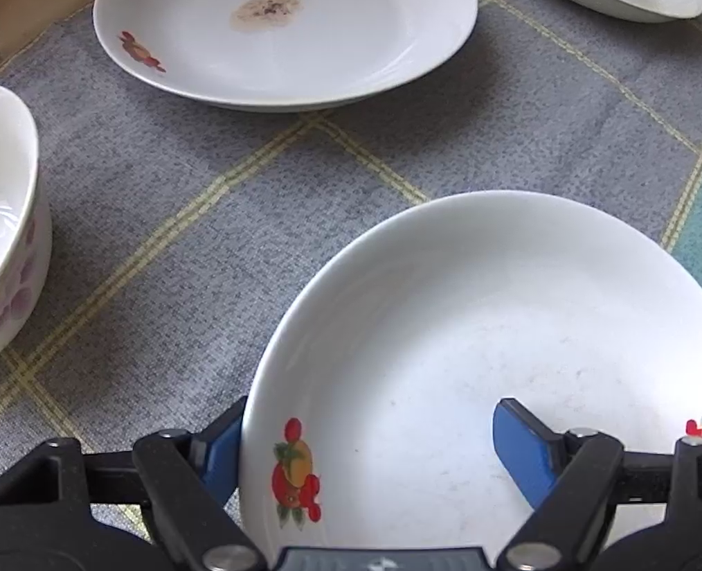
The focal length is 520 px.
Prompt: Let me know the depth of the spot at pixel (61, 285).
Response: Roughly 17.3 centimeters.

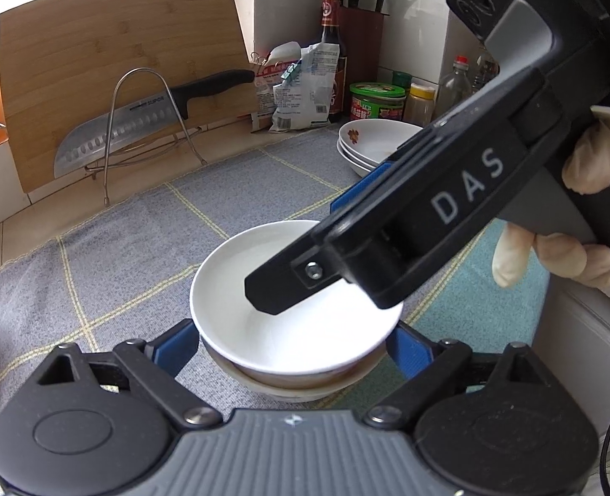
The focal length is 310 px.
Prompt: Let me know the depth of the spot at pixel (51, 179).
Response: Roughly 27.0 centimeters.

